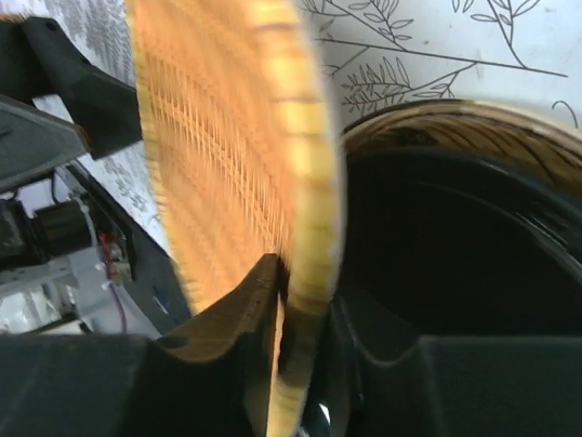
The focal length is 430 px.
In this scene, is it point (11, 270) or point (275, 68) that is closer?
point (275, 68)

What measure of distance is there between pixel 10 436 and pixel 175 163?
0.719 feet

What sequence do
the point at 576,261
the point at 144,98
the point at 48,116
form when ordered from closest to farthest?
1. the point at 576,261
2. the point at 48,116
3. the point at 144,98

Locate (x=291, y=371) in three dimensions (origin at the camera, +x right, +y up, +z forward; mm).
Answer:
(0, -43, 119)

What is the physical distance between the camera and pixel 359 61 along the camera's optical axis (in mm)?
150

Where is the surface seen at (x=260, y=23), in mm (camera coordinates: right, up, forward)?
(-7, 45, 96)

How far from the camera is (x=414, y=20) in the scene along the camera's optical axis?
12.9 cm

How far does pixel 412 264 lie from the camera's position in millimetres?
136

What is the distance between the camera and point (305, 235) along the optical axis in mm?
97

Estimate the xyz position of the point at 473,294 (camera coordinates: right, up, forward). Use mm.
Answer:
(52, -22, 120)

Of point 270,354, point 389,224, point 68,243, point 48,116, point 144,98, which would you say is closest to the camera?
point 270,354

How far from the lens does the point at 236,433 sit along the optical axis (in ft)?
0.216

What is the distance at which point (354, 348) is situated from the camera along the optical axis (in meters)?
0.069

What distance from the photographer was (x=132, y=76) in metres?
0.307

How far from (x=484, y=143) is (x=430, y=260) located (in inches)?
1.70

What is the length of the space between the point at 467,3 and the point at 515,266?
0.240 feet

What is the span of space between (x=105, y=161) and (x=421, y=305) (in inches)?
14.70

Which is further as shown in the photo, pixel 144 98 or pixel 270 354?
pixel 144 98

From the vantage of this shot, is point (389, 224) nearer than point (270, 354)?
No

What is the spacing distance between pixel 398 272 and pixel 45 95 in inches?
10.44

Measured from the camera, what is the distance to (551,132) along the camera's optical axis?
0.088 m

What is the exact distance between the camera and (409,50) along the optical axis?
0.437 ft

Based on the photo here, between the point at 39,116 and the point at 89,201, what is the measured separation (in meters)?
0.329
